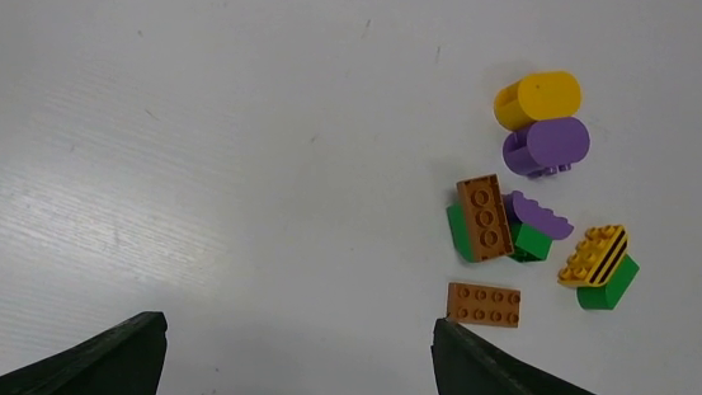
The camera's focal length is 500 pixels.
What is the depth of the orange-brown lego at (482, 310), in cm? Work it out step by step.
Actual size ≈ 3.1 cm
Edges: (481, 324), (485, 287)
Size in the image = √((485 − 481)² + (324 − 287)²) = 37 px
Depth = focal length × actual size / size in the image = 500 × 3.1 / 37 = 41.9 cm
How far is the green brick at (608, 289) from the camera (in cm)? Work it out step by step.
Actual size ≈ 5.4 cm
Edges: (583, 307), (638, 269)
Size in the image = √((638 − 583)² + (307 − 269)²) = 67 px
Depth = focal length × actual size / size in the image = 500 × 5.4 / 67 = 40.3 cm
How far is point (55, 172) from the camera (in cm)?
32.3
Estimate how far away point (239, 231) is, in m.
0.36
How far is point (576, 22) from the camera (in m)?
0.45
